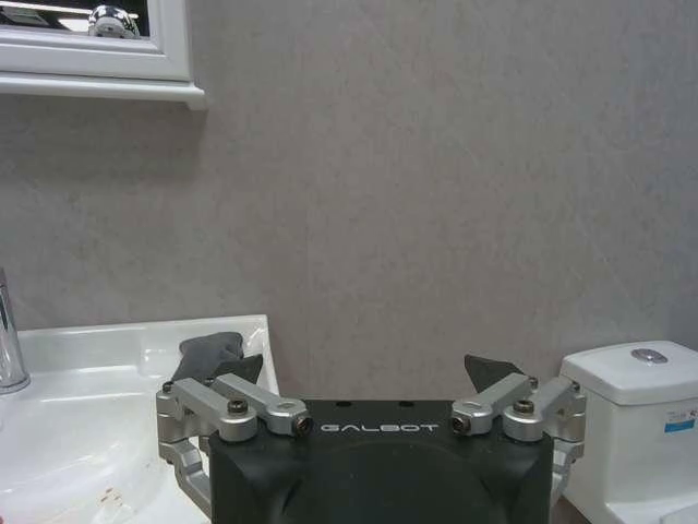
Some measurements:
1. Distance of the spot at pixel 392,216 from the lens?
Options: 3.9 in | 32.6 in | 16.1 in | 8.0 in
32.6 in
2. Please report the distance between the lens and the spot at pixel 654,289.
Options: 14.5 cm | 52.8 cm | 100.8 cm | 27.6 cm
100.8 cm
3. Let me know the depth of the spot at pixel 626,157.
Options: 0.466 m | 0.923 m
0.923 m
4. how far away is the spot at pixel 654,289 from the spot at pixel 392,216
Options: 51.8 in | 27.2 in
27.2 in
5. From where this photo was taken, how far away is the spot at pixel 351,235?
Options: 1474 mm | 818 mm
818 mm
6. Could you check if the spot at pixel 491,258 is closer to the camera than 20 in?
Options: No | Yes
No
